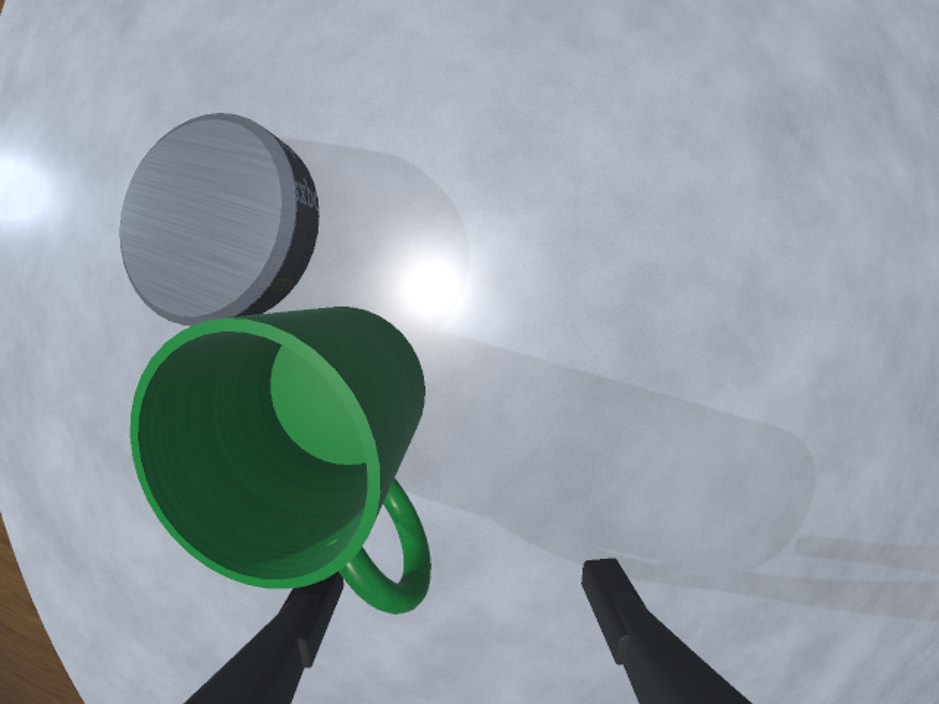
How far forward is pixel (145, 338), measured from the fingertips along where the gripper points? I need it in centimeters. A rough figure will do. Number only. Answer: 7
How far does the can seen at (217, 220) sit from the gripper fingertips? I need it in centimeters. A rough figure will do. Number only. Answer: 15
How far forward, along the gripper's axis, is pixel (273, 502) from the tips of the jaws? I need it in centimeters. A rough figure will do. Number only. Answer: 2
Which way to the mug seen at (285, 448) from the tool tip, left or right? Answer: left
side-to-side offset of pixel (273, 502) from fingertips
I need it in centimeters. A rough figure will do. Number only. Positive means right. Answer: -6
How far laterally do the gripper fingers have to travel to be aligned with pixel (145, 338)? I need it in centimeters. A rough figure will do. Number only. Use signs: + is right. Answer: -15
